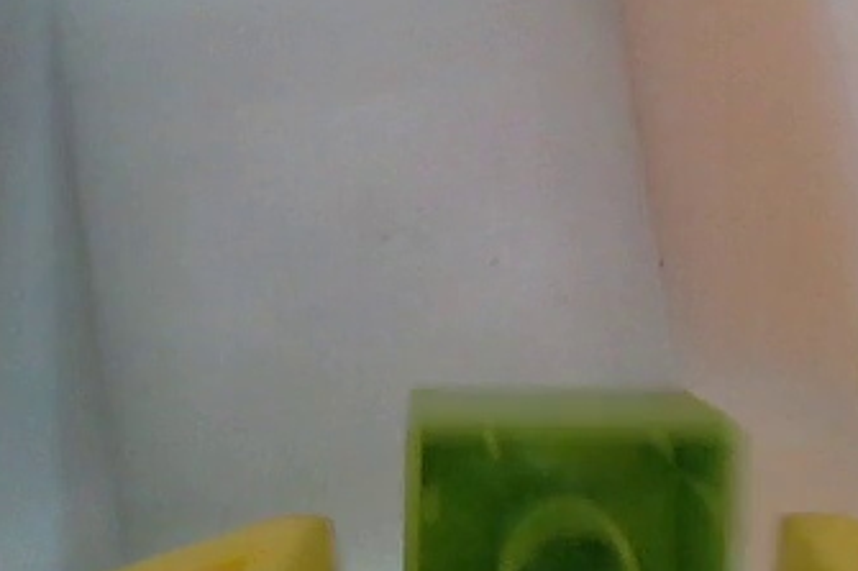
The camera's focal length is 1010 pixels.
do the fingertips overshoot the white bin at (x=334, y=83) when the gripper goes 20 cm forward?
A) No
B) Yes
Answer:
B
is the gripper right of the white bin at (x=334, y=83)?
A) No
B) Yes
Answer:
B
